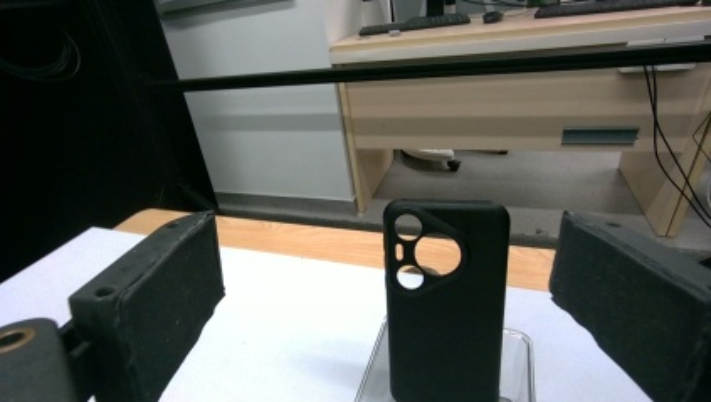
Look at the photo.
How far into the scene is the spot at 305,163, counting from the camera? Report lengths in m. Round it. 1.67 meters
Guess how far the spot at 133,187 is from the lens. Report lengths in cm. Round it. 156 centimeters
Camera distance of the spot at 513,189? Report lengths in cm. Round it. 174 centimeters
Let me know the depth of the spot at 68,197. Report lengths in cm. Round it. 135 centimeters
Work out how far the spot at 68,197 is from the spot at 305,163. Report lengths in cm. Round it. 92 centimeters
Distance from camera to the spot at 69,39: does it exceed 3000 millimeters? no
